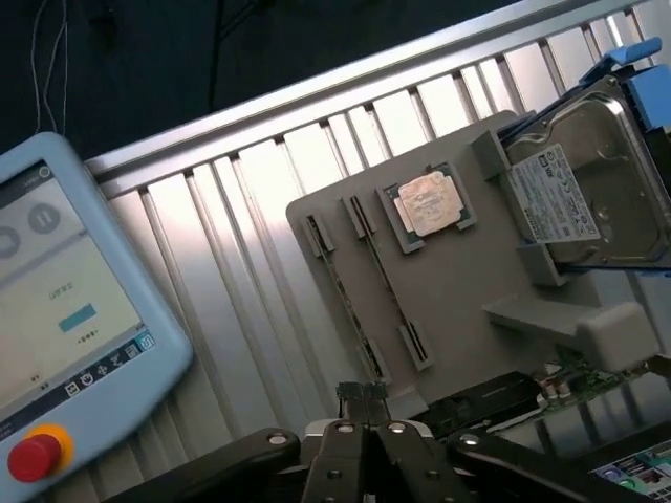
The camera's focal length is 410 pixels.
### Could you estimate how far the point at [399, 440] is from the camera in centimeters? Format: JSON
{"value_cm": 9.8}

### Tell me how far into the scene the point at [133, 168] sits, measured from the camera. Measure in centimeters. Format: JSON
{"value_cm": 33.8}

### What's the range from the camera to the point at [149, 224] in centimeters? Format: JSON
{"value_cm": 33.6}

### I'd like the distance from the camera to the point at [78, 281]. Measure in centimeters. Format: JSON
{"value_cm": 30.4}

### Which is further off, the point at [171, 30] or the point at [267, 331]? Format: JSON
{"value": "point at [171, 30]"}

### For this image, determine the depth of the point at [109, 455]. Measure in centimeters. Format: JSON
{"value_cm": 33.1}

### In three-dimensional space, how far apart are the point at [133, 168] and the point at [171, 30] in centimeters? Format: JSON
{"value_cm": 103.4}

